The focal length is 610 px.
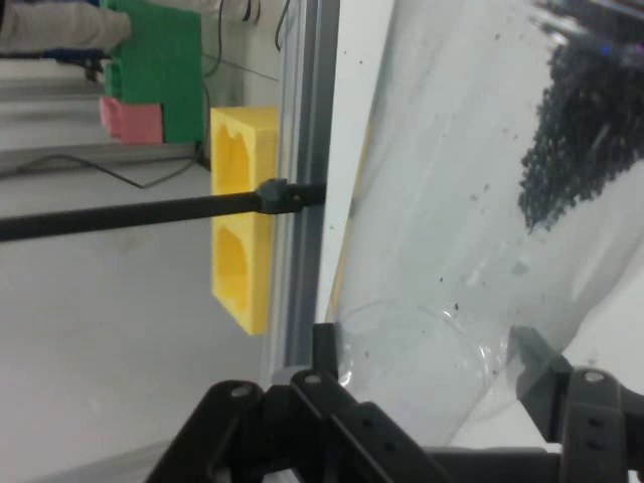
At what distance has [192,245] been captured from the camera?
1.771 m

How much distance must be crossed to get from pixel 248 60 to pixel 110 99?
26.54 inches

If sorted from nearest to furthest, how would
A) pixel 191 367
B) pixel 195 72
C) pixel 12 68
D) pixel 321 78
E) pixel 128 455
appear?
pixel 321 78
pixel 128 455
pixel 191 367
pixel 195 72
pixel 12 68

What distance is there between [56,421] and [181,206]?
25.50 inches

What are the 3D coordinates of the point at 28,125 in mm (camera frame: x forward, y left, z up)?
(2827, 1348, 536)

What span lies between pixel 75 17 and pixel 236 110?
127.8 centimetres

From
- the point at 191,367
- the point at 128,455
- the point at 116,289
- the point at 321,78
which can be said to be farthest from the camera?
the point at 116,289

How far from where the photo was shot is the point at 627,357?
34.7 centimetres

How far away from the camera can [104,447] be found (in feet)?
3.279

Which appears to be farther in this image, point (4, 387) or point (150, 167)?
point (150, 167)

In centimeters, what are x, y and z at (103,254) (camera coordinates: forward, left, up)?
(165.5, 59.2, -3.4)

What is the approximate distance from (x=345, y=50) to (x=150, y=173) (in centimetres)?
189.8

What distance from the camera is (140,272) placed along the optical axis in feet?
5.211

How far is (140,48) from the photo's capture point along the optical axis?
2239 mm

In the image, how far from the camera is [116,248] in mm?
1694

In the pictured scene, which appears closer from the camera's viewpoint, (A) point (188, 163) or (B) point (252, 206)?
(B) point (252, 206)

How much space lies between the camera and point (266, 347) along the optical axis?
908 millimetres

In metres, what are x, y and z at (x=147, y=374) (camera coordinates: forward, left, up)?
(1.204, 0.343, -0.262)

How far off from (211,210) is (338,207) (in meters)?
0.128

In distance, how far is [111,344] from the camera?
1.286 m

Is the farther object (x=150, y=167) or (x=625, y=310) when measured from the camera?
(x=150, y=167)

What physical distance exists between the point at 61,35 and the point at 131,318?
38.47 inches

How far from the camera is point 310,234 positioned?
0.801 metres
